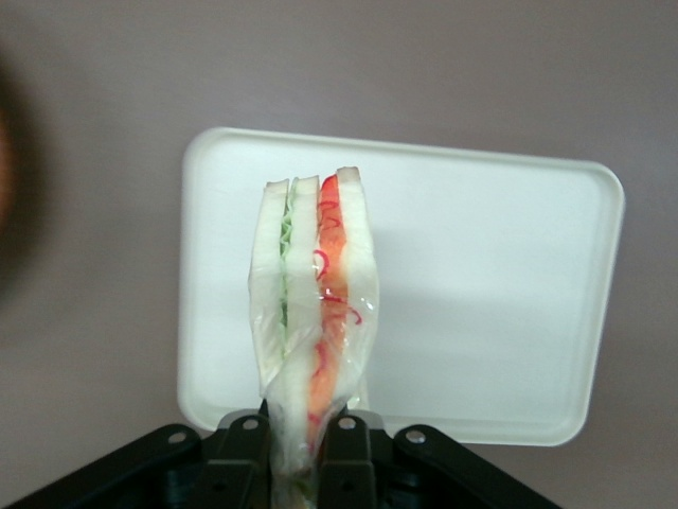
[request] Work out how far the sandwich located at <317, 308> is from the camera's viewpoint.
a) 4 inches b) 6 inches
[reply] b) 6 inches
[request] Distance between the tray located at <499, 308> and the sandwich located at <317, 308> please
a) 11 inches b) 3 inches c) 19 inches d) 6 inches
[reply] a) 11 inches
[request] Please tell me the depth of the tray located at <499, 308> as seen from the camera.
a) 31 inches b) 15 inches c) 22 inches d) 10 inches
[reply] b) 15 inches
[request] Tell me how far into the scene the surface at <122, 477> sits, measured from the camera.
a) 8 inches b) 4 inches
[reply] b) 4 inches
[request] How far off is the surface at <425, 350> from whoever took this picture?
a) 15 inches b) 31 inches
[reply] a) 15 inches
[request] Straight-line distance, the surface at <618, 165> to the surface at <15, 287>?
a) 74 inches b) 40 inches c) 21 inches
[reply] c) 21 inches
